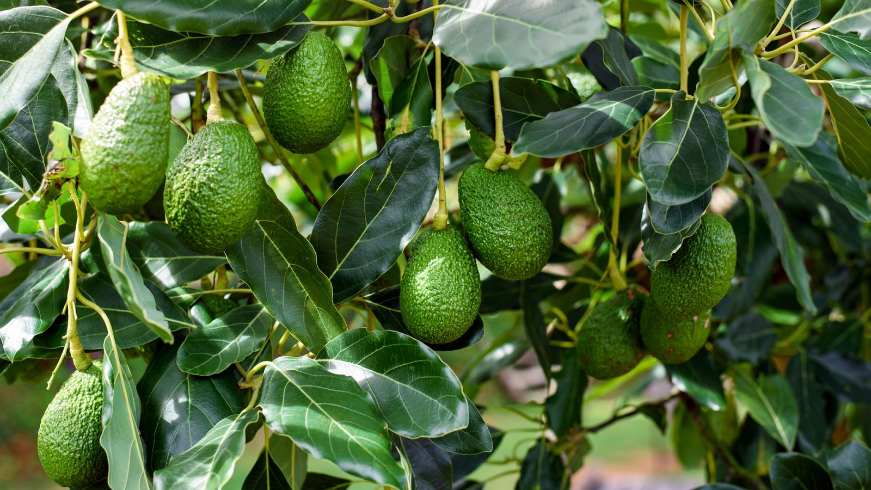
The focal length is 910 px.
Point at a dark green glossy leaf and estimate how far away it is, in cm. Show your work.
Location: (375, 213)
Edges: (283, 323), (428, 127)
Size in pixels = sqrt((428 - 283)**2 + (323 - 127)**2) = 244 px
Physical size ~ 18.1 cm
Distance from the camera = focal length * physical size / size in pixels = 910 * 18.1 / 244 = 67.5 cm
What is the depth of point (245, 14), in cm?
60.0
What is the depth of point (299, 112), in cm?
63.0
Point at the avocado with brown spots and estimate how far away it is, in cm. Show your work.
Location: (612, 335)
Edges: (595, 378), (632, 286)
Size in pixels = sqrt((632 - 595)**2 + (378 - 286)**2) = 99 px
Physical size ~ 9.1 cm
Distance from the camera = focal length * physical size / size in pixels = 910 * 9.1 / 99 = 83.6 cm
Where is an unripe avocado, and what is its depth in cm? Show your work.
Location: (127, 146)
Edges: (108, 212), (148, 74)
Size in pixels = sqrt((148 - 108)**2 + (212 - 74)**2) = 144 px
Physical size ~ 8.6 cm
Distance from the camera = focal length * physical size / size in pixels = 910 * 8.6 / 144 = 54.3 cm
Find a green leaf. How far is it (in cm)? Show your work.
Location: (198, 47)
Edges: (85, 50), (304, 37)
Size in pixels = sqrt((304 - 85)**2 + (50 - 37)**2) = 219 px
Physical size ~ 14.7 cm
Distance from the camera = focal length * physical size / size in pixels = 910 * 14.7 / 219 = 61.1 cm
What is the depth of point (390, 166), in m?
0.673
